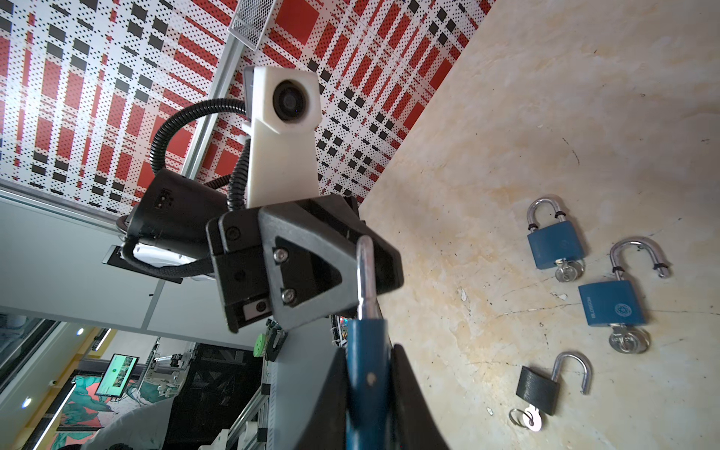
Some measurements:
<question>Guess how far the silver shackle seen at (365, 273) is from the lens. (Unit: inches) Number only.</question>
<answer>3.4</answer>
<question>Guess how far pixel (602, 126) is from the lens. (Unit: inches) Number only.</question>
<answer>11.4</answer>
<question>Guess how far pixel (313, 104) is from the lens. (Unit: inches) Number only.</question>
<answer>5.8</answer>
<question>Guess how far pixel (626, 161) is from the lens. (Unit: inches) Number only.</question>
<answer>10.2</answer>
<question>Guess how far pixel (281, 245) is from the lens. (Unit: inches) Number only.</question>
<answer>5.4</answer>
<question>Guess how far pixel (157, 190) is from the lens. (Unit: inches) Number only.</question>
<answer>7.0</answer>
